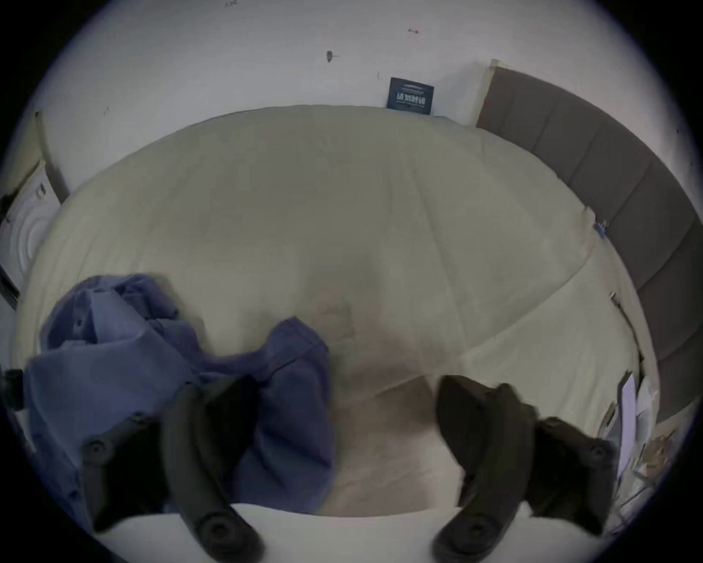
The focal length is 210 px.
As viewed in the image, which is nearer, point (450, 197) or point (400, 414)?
point (400, 414)

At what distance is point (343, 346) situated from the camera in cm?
10.5

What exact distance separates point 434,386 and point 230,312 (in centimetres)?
11.7

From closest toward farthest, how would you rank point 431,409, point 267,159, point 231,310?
point 431,409, point 231,310, point 267,159

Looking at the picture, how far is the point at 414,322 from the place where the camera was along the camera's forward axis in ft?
0.38

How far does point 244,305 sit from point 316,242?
0.06m

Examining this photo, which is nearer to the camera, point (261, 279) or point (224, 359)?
point (224, 359)

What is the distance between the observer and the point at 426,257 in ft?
0.46

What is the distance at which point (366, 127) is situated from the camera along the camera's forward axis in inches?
12.63

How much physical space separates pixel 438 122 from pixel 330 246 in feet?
2.00

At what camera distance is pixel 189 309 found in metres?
0.10

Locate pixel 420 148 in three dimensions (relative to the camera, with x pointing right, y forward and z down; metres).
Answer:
(0.105, 0.266, -0.203)

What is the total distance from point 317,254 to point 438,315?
86mm

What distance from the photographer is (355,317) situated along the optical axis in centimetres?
11.4

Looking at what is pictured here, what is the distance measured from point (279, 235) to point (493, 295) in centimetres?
16.1

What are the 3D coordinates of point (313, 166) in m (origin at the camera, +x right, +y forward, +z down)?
(-0.041, 0.203, -0.126)

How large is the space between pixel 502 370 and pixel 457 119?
0.96 m

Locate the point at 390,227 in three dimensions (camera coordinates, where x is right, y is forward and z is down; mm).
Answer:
(30, 154, -41)

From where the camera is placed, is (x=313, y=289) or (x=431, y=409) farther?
(x=313, y=289)

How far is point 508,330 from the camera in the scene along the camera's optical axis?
0.376ft

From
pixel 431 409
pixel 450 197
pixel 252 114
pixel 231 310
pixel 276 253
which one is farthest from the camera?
pixel 252 114

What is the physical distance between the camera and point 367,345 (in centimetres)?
10.6

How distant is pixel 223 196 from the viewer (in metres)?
0.17
